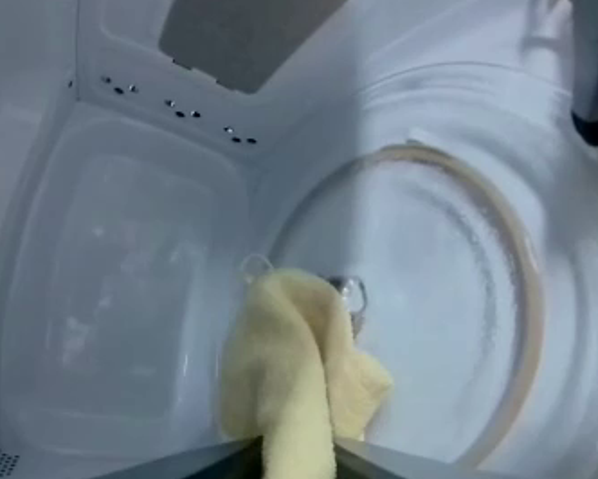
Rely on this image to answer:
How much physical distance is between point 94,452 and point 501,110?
31.7 centimetres

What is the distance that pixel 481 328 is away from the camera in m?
0.081

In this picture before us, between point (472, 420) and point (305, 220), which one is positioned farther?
point (305, 220)

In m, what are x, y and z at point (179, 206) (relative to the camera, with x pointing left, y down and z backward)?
(0.105, -0.032, -0.236)

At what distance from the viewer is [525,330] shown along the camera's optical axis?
7.0cm

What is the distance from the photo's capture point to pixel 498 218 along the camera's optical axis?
91 millimetres

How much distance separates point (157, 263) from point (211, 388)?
4.57 inches

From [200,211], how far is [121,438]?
0.673 ft

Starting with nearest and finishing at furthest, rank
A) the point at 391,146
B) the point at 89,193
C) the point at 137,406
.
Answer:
the point at 391,146, the point at 137,406, the point at 89,193

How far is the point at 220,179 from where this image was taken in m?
0.254

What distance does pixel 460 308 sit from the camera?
0.293 feet

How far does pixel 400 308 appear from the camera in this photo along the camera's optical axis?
0.106 m

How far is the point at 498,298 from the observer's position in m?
0.081

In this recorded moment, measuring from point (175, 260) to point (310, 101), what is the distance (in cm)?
16.5

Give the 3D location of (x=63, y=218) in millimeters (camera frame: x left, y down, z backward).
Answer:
(181, -26, -178)

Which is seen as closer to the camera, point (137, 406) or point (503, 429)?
point (503, 429)

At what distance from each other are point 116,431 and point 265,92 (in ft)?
0.897

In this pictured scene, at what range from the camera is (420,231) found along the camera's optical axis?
116 millimetres

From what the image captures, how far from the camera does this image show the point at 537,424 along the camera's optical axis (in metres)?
0.052

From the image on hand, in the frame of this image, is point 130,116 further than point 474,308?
Yes

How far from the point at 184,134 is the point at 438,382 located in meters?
0.252

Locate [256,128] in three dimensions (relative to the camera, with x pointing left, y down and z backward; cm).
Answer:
(3.3, -9.0, -22.0)

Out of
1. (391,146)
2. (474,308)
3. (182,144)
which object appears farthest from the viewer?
(182,144)
